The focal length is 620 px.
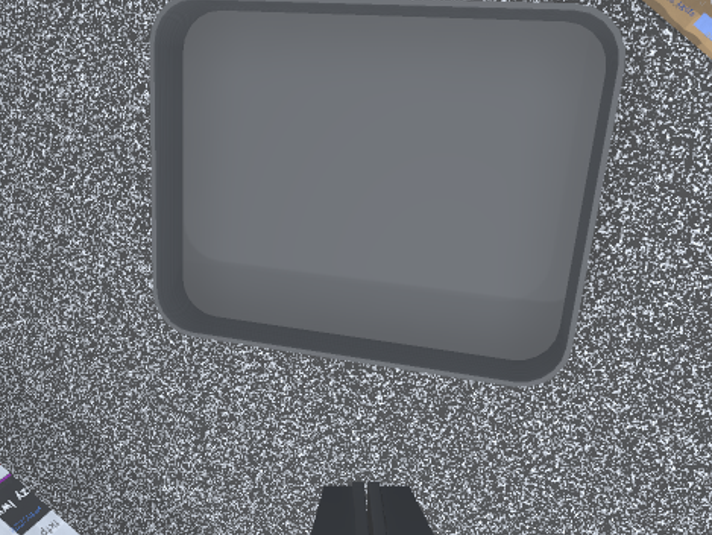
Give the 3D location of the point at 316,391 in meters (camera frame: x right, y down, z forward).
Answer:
(-0.028, 0.088, 0.435)

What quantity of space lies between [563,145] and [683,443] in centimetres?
19.9

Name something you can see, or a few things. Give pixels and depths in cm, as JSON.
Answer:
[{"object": "tray", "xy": [381, 177], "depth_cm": 39.2}]

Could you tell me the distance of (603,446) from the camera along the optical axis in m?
0.402

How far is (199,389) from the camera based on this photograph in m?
0.455

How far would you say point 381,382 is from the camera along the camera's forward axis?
1.391ft

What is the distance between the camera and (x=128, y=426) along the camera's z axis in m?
0.475

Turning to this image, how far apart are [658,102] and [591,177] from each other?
0.179 ft

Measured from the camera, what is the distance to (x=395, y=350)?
39.9 centimetres

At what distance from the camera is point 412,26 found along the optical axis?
370mm

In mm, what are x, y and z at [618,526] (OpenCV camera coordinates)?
(173, 171, 411)

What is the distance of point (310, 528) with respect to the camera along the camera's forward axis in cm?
46.0

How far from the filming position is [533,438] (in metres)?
0.411
